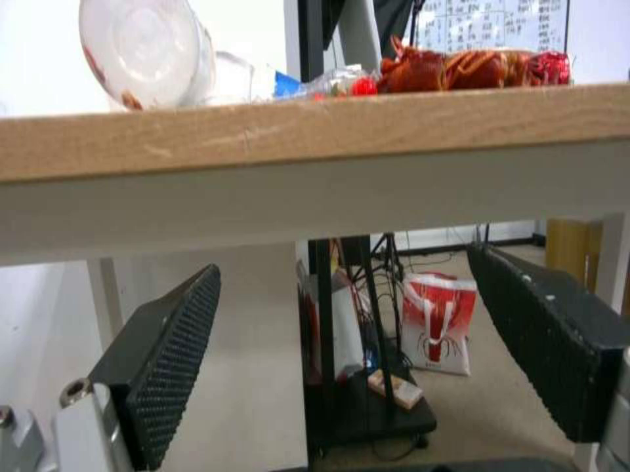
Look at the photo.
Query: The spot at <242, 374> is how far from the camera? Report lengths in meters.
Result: 0.870m
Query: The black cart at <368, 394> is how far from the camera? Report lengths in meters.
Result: 1.154m
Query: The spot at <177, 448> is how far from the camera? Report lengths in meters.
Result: 0.880m
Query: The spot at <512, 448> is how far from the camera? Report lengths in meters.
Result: 1.013m
